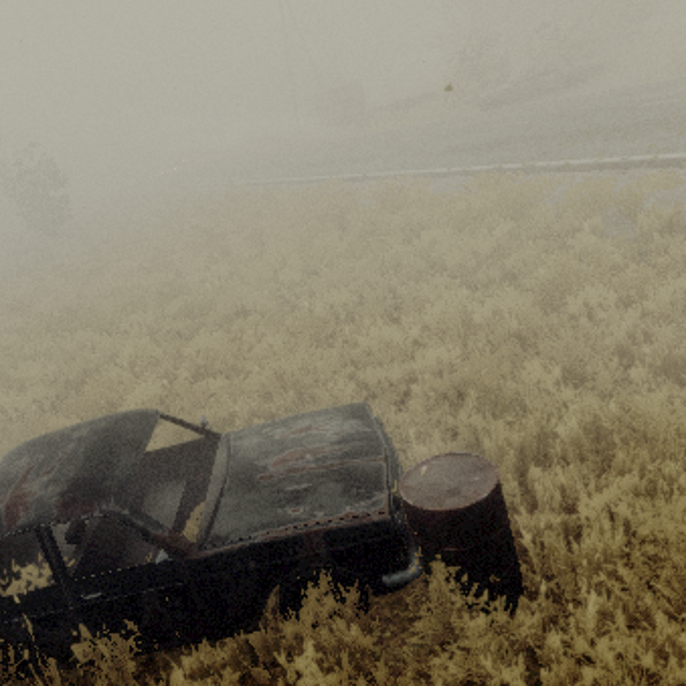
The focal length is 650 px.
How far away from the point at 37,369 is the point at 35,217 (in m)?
26.0

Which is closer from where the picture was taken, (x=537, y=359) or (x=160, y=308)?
(x=537, y=359)

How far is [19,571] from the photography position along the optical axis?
4655mm

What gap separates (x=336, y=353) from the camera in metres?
7.81

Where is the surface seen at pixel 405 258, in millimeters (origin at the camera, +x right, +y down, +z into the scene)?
(847, -1203, 9623)

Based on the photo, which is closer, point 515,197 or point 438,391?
point 438,391

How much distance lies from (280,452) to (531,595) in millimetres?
1842

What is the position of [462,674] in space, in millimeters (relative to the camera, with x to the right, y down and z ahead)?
(594, 1698, 3325)

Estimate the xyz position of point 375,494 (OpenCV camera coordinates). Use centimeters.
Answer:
(18, 93, 396)

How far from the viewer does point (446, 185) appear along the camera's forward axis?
15782mm

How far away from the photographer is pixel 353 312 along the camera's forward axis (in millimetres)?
9103

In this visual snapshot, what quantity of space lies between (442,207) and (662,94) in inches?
285

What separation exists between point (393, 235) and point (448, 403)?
620 cm

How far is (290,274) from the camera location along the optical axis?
11.3 meters

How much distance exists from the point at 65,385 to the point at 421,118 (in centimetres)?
2515

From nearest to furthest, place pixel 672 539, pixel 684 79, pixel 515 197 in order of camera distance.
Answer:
pixel 672 539 < pixel 515 197 < pixel 684 79

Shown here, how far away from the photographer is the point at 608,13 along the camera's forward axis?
1186 inches

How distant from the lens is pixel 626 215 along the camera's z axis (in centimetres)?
942

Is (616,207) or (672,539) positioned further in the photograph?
(616,207)

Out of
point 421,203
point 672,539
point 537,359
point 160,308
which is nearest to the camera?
point 672,539

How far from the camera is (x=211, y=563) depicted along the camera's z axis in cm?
380
